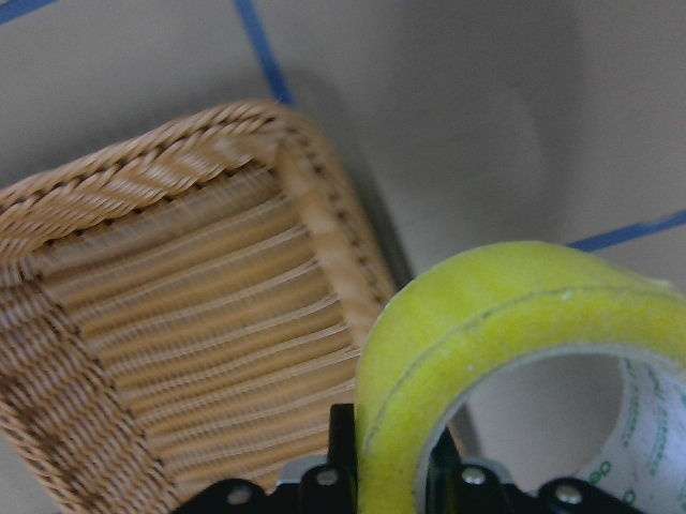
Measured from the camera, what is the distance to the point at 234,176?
0.287 meters

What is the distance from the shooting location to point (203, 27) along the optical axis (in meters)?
0.271

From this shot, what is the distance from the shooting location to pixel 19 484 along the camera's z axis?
37.7 centimetres

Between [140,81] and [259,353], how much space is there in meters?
0.178

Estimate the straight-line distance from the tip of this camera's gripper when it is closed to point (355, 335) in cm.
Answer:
15.5

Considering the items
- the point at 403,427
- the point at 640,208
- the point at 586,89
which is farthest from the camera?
the point at 640,208

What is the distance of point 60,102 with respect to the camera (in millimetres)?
286

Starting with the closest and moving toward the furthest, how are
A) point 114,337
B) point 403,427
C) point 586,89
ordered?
1. point 403,427
2. point 586,89
3. point 114,337

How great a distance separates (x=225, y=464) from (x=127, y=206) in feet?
0.626

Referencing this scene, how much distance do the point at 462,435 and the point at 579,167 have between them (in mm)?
200

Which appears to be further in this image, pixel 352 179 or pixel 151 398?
pixel 151 398

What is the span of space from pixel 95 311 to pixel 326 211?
0.180m

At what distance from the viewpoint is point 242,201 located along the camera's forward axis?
292 millimetres

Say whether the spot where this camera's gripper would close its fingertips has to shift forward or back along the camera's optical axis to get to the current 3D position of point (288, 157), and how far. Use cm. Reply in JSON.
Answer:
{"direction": "forward", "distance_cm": 7.7}

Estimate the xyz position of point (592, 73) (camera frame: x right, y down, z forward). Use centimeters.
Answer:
(13.6, -10.3, 27.5)

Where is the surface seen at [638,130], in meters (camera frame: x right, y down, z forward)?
(0.168, -0.074, 0.284)

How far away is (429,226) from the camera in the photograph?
0.306m

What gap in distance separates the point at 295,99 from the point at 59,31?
0.442 ft

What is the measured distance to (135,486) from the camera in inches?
13.25

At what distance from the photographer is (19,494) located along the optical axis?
1.248ft

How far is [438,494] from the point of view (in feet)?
0.395

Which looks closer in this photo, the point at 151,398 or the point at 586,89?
the point at 586,89

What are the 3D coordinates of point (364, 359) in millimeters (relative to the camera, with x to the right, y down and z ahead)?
(6, 32, 159)

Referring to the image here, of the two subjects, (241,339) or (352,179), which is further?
(241,339)

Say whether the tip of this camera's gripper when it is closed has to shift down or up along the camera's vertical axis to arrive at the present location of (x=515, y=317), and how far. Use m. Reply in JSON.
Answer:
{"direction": "up", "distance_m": 0.044}

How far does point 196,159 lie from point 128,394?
180mm

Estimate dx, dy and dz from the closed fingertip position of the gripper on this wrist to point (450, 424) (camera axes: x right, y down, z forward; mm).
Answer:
(63, 61, 195)
